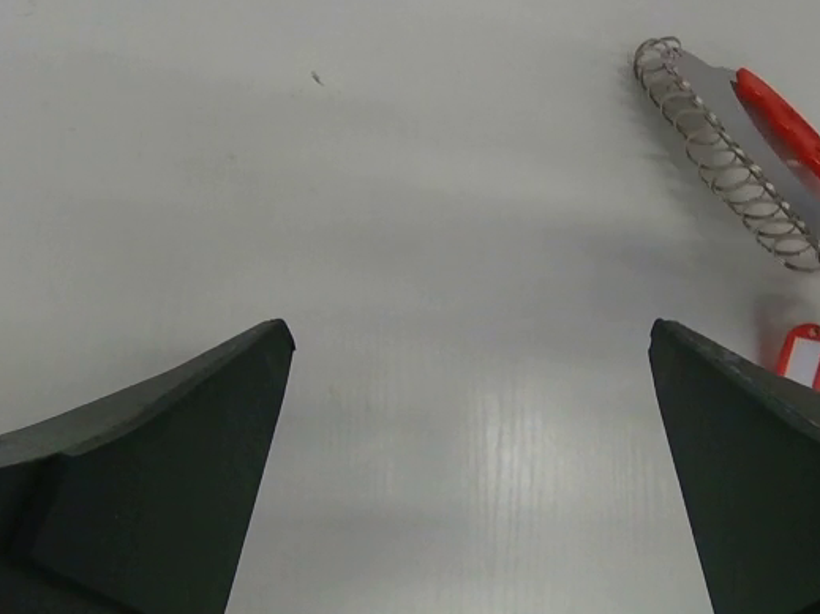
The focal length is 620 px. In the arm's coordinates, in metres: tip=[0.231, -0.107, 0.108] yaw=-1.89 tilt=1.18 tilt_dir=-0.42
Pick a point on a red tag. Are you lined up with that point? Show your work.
Red tag: pixel (809, 346)
Going straight down, the gripper lands at: (415, 375)
Offset right in the picture ≈ 0.187 m
Offset up in the picture ≈ 0.018 m
Picture right, in the arm's axes = (cos(yaw), sin(yaw)) = (cos(-1.89), sin(-1.89)) = (-0.314, -0.949)
Picture up, in the arm's axes = (-sin(yaw), cos(yaw)) = (0.949, -0.314)
Move = offset right * picture right + offset up * picture up = 0.187 * (-0.314, -0.949) + 0.018 * (0.949, -0.314) = (-0.042, -0.183) m
Target = tip + move = (0.231, -0.107) + (-0.042, -0.183) = (0.189, -0.290) m
Distance to move = sqrt((-0.042)^2 + (-0.183)^2) = 0.188 m
Lined up (within 0.02 m)? 0.188 >= 0.02, so no
